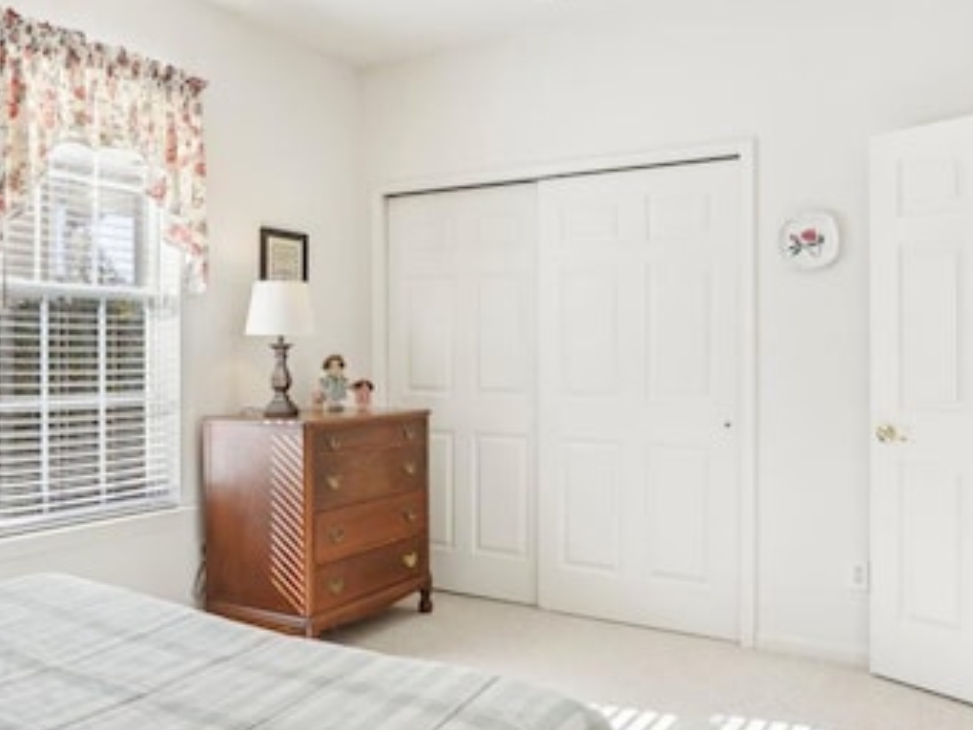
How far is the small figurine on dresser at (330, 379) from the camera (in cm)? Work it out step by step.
Opposite edges: (339, 353), (329, 411)
Actual size ≈ 26.9 cm
Size in pixels = sqrt((339 - 329)^2 + (411 - 353)^2) = 59 px
Focal length ≈ 920 px
Distance = focal length * actual size / size in pixels = 920 * 26.9 / 59 = 419.5 cm
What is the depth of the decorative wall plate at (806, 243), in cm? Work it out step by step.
Opposite edges: (778, 239), (842, 239)
Actual size ≈ 25.0 cm
Size in pixels = 842 - 778 = 64 px
Distance = focal length * actual size / size in pixels = 920 * 25.0 / 64 = 359.4 cm
